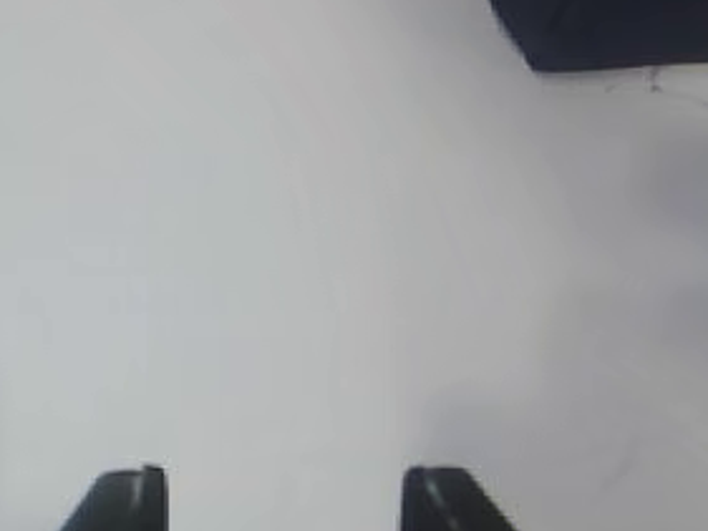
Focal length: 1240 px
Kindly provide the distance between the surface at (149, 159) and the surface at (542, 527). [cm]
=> 18.2
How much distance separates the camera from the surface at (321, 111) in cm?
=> 44.3
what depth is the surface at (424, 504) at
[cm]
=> 10.9
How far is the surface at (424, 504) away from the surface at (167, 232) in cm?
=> 31.5
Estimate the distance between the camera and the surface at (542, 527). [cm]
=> 36.0
